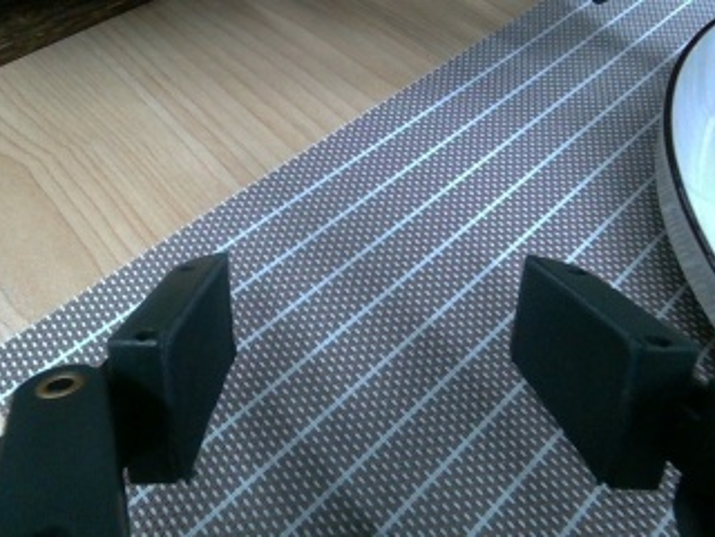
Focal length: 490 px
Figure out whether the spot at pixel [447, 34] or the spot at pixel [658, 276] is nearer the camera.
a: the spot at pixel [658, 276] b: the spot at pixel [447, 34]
a: the spot at pixel [658, 276]
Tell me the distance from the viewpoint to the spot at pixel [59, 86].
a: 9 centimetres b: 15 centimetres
b: 15 centimetres
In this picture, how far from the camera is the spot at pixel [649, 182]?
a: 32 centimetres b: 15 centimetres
b: 15 centimetres
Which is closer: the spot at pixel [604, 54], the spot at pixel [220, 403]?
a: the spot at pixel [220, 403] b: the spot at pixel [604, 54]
a: the spot at pixel [220, 403]
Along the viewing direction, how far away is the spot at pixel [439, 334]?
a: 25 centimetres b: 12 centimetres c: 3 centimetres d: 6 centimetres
b: 12 centimetres
